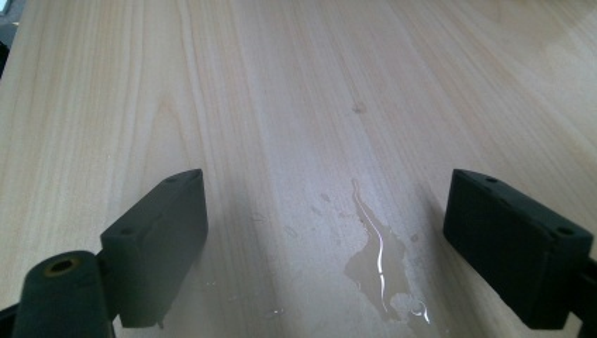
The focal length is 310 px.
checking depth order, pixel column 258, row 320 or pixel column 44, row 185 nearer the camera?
Pixel column 258, row 320.
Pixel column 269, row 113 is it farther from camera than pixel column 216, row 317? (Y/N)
Y.
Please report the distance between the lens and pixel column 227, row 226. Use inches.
Approx. 4.1 inches.
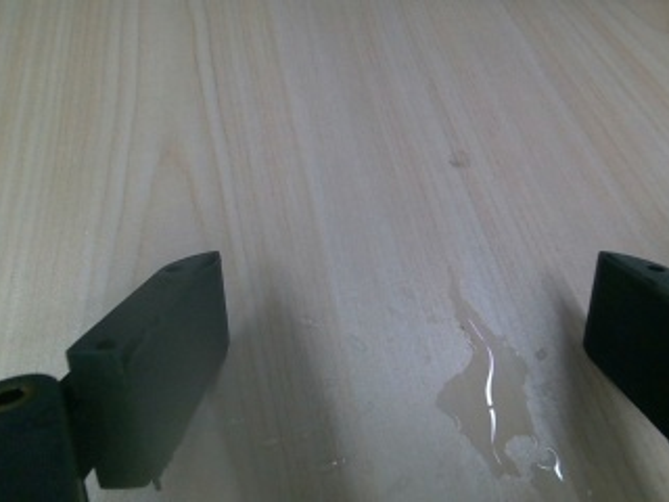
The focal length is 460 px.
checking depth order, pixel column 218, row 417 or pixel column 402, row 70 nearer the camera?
Pixel column 218, row 417.
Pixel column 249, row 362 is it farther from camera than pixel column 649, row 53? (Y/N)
N.
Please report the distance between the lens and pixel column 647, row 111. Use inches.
Approx. 5.1 inches.
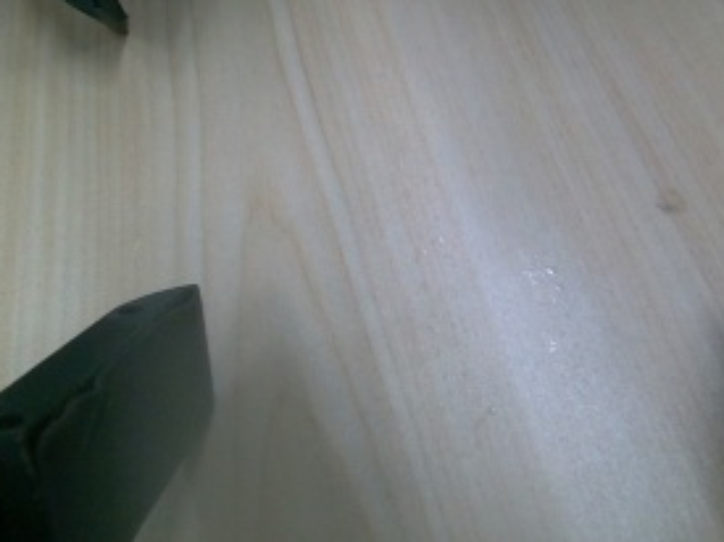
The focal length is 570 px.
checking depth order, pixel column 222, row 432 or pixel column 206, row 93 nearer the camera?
Pixel column 222, row 432.
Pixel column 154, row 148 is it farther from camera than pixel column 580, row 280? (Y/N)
Y.
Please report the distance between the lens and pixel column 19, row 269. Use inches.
Approx. 4.6 inches.
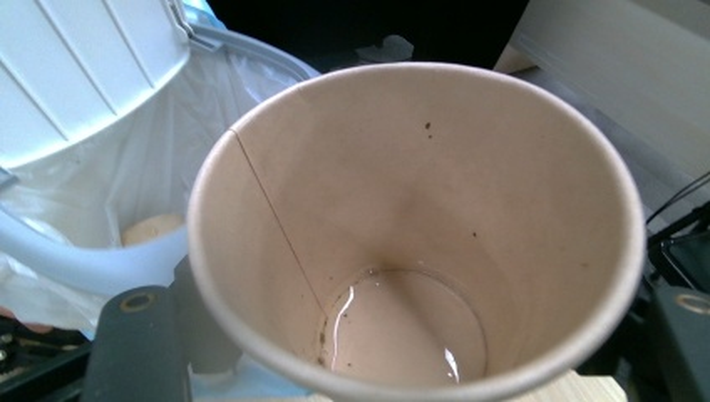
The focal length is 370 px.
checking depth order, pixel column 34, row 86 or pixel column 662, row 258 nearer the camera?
Pixel column 34, row 86.
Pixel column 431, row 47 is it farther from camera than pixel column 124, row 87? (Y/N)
Y.
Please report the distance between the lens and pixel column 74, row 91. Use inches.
Approx. 8.5 inches.
